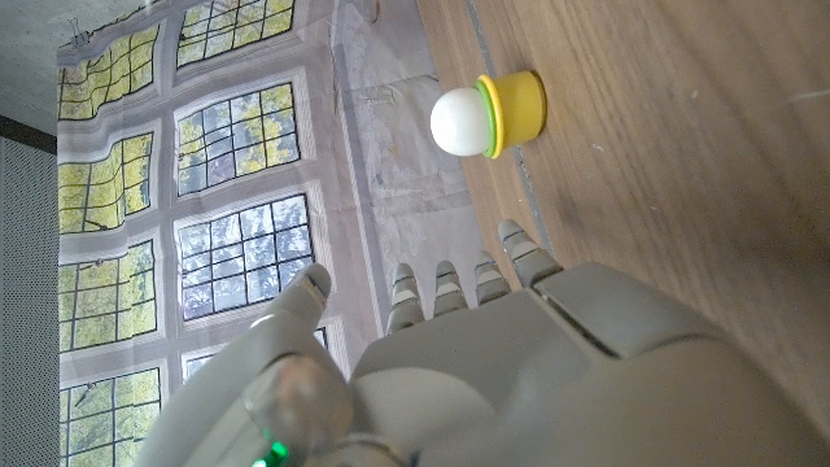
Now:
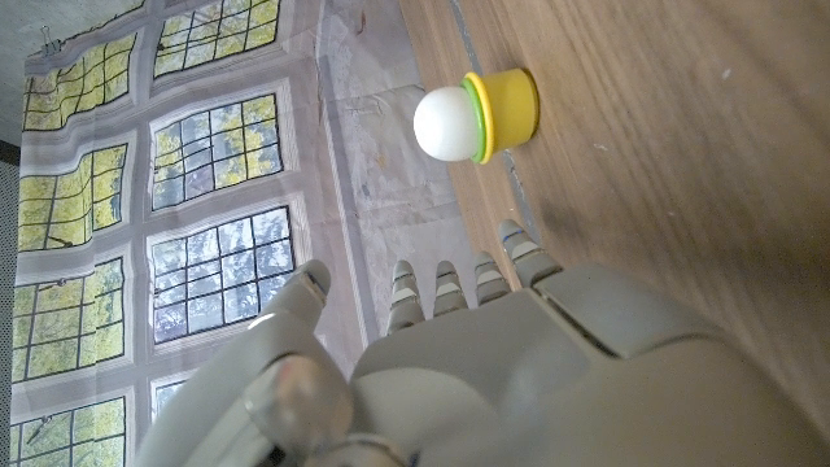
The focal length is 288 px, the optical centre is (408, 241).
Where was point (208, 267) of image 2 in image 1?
[231, 251]
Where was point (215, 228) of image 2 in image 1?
[237, 214]
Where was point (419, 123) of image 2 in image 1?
[435, 122]
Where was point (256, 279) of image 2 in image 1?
[276, 262]
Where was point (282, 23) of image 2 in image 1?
[297, 12]
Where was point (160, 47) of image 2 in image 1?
[181, 37]
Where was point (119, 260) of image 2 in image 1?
[150, 242]
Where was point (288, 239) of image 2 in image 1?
[306, 225]
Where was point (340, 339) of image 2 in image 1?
[355, 319]
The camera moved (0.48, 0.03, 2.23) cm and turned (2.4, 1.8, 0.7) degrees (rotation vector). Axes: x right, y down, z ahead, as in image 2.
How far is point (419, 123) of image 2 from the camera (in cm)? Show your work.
Match in image 1: (435, 122)
Lens distortion: small, but non-square pixels can throw off triangulation
Estimated depth ≈ 18.8 cm
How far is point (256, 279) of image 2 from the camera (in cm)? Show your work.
Match in image 1: (276, 262)
Lens distortion: small
Without the rotation = (276, 262) rotated by (-2.4, -1.8, -0.7) degrees = (265, 276)
Shift in x = 265 − 256 = 9 px, too small to triangulate
Estimated depth ≈ 49.1 cm
